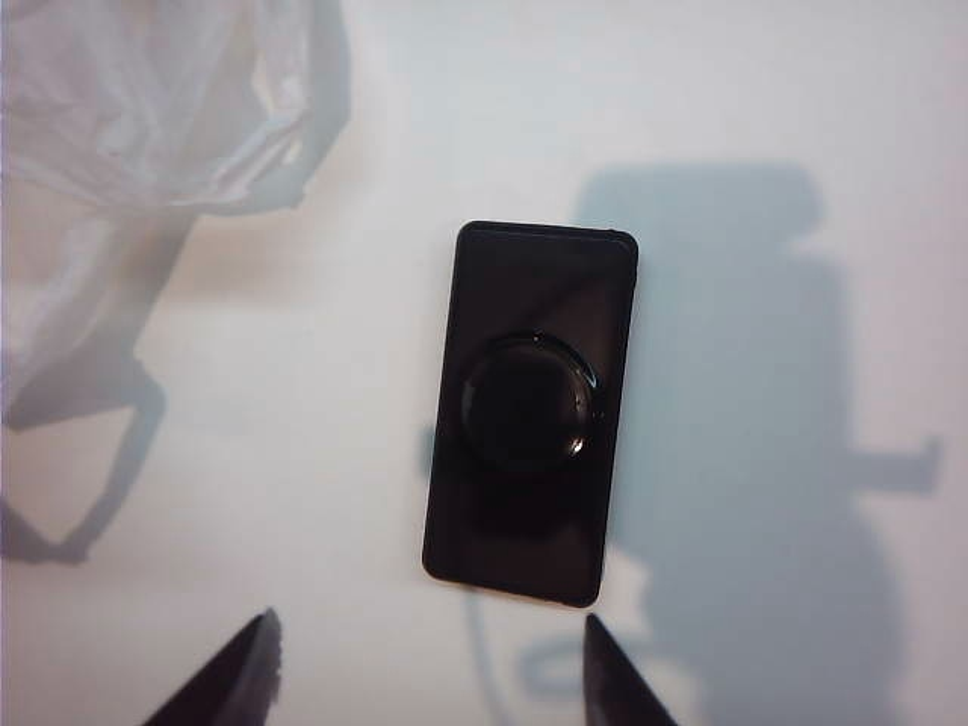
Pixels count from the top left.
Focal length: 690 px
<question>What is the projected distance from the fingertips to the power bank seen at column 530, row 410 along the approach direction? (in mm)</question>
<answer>About 147 millimeters.</answer>
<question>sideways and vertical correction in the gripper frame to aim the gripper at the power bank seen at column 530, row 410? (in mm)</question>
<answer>Right by 20 millimeters / down by 68 millimeters.</answer>
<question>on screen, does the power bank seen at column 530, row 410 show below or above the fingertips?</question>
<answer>Above.</answer>
